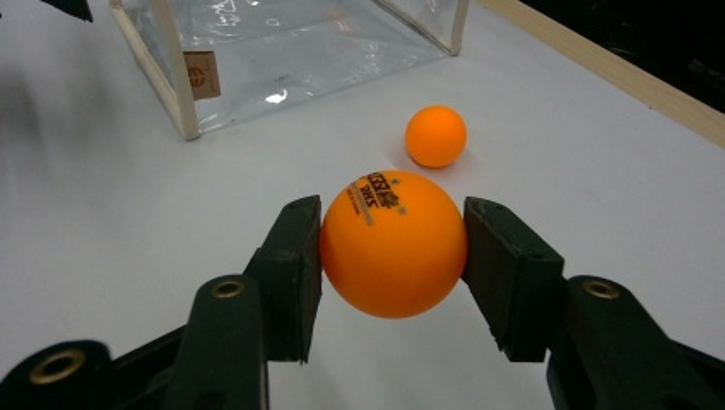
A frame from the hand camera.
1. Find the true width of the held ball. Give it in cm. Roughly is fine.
3
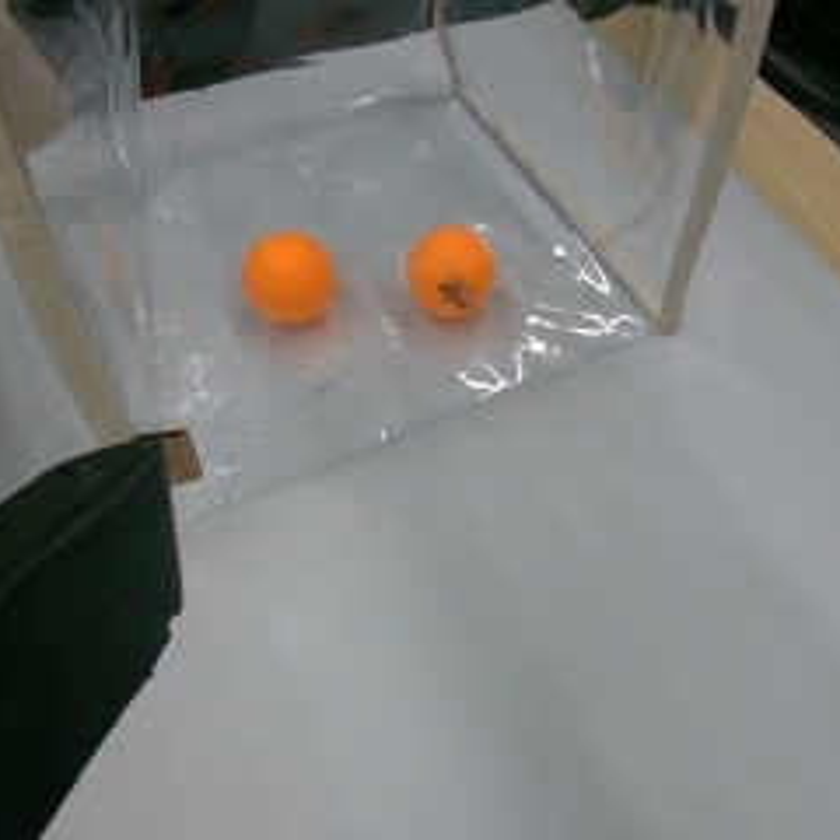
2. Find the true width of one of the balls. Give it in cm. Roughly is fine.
4
